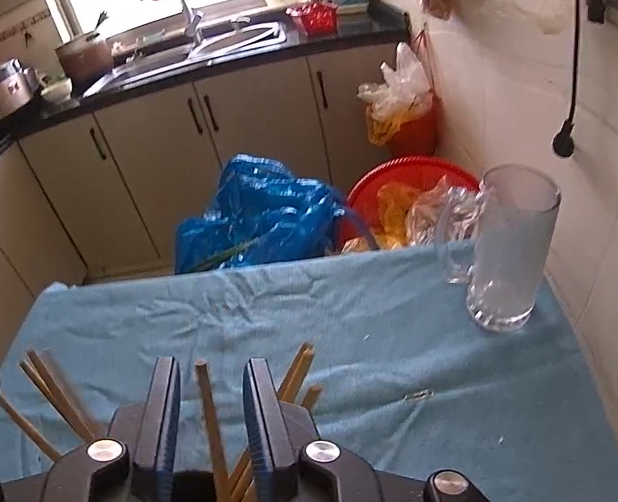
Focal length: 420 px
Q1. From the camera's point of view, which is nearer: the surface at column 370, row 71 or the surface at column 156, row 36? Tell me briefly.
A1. The surface at column 370, row 71, it seems.

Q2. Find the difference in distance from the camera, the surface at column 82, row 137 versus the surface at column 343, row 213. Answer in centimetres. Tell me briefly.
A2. By about 53.2cm.

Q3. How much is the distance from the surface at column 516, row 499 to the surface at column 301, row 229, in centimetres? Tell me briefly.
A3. About 52.1cm.

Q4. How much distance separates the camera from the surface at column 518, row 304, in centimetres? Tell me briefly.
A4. The depth is 39.8cm.

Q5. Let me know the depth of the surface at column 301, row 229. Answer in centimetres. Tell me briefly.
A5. It's roughly 69.8cm from the lens.

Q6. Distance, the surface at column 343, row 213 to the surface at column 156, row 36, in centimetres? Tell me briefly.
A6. Best guess: 140.9cm.

